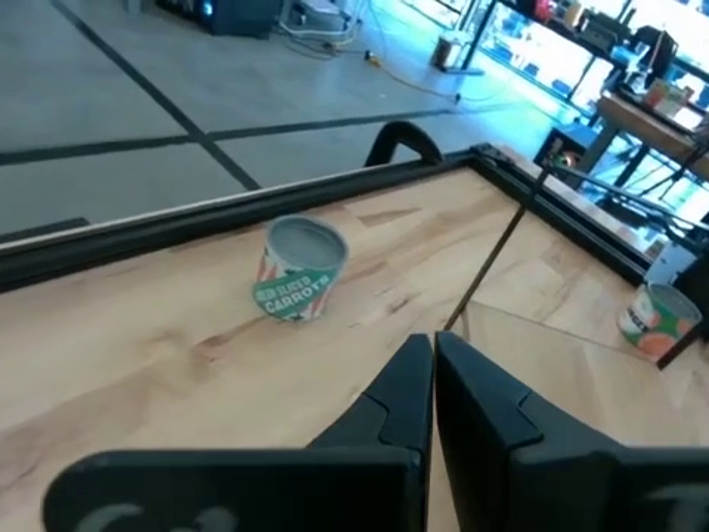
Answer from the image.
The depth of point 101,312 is 0.334 m.
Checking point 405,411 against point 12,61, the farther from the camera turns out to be point 12,61.
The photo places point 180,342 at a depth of 0.336 m.
